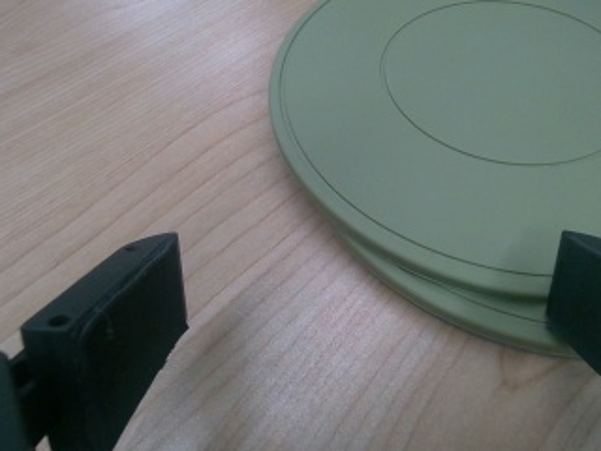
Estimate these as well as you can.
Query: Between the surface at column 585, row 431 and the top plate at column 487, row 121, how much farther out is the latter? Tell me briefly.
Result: Estimated 2.1 cm.
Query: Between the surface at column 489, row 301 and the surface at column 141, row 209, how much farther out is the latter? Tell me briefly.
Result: Estimated 4.8 cm.
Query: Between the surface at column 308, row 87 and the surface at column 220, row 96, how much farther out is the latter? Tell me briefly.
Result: Estimated 3.3 cm.
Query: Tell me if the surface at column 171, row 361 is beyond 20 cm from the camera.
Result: No
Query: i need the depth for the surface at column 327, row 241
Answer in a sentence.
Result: It's about 12.4 cm away.
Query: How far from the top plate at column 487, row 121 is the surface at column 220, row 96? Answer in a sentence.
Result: It's about 10.0 cm.
